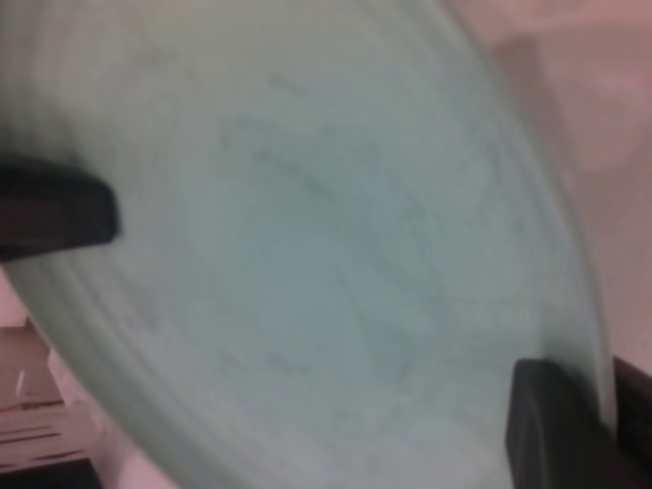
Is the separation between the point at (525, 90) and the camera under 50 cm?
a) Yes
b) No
a
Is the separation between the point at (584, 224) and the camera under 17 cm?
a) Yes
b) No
b
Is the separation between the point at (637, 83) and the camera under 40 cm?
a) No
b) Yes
b
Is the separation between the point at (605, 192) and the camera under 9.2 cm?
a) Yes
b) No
b
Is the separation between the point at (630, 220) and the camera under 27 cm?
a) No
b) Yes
b
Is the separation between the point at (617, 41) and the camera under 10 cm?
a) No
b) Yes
a
